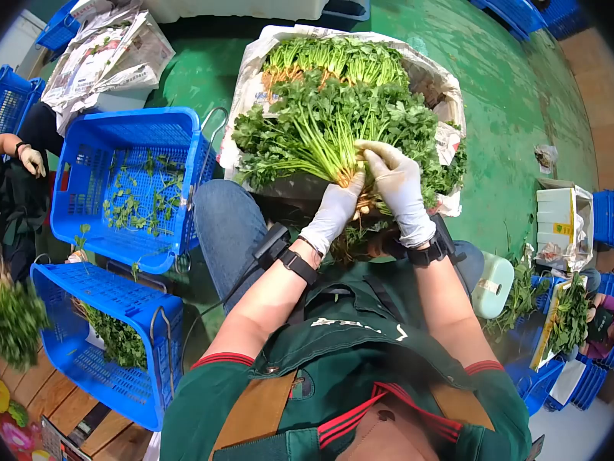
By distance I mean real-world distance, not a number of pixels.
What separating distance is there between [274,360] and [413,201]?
0.248m

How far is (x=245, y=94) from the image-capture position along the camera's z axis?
1.480 feet

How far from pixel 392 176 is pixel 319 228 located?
134 mm

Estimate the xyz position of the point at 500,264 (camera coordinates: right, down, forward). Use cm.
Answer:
(75.8, 12.3, 68.4)

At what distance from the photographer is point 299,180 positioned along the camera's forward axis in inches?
19.18

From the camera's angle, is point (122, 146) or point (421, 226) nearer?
point (421, 226)

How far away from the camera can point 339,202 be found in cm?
36.5

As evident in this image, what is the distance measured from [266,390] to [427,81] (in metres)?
0.792

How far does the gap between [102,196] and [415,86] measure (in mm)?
1299

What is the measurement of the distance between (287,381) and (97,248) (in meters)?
0.799

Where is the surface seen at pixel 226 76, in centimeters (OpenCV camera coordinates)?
(-32.4, -63.1, 77.6)

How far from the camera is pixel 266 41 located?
1.489 ft

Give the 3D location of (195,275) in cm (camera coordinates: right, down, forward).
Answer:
(-42.0, 16.8, 81.2)

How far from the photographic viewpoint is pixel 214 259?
0.369 meters

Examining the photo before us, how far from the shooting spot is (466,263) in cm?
40.5

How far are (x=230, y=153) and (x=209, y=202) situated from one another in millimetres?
175

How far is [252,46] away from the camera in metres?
0.464

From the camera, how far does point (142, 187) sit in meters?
0.765

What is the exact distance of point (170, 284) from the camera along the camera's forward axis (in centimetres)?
74.0
